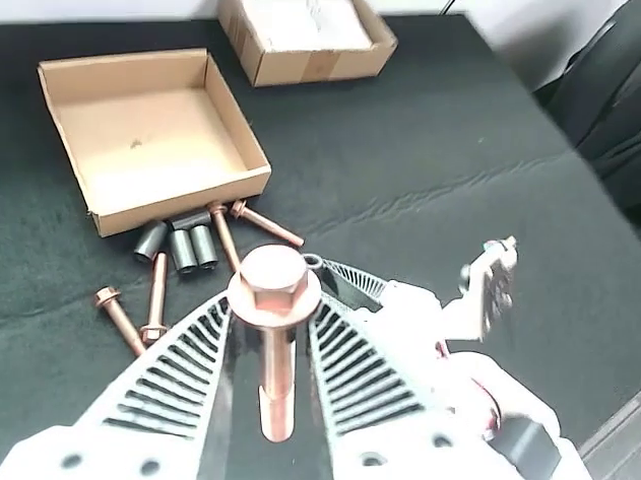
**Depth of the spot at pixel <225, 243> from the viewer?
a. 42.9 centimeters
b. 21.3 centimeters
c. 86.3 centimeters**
a

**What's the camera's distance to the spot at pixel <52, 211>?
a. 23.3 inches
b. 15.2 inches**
b

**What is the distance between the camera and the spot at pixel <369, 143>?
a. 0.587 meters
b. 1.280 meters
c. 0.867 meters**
a

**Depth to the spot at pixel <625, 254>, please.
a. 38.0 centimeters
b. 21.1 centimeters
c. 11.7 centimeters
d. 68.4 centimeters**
d

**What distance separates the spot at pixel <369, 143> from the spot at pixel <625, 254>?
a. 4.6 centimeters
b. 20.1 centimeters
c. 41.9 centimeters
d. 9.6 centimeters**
c

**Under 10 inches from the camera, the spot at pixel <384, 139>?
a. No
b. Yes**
a

